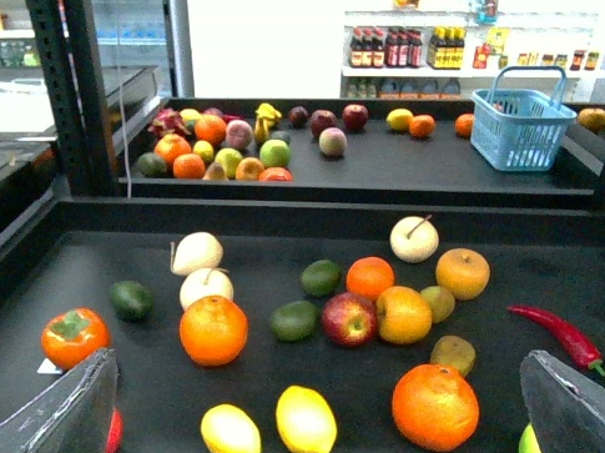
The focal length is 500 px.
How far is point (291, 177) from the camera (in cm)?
127.9
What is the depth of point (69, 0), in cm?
89.9
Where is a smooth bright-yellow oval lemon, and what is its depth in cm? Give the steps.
Position in the image: (304, 419)
Edges: (276, 422), (336, 422)
Size in pixels = 336 - 276 = 60 px
Real size: about 7.2 cm
Distance = focal length * real size / size in pixels = 500 * 7.2 / 60 = 60.0 cm
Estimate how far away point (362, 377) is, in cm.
70.5
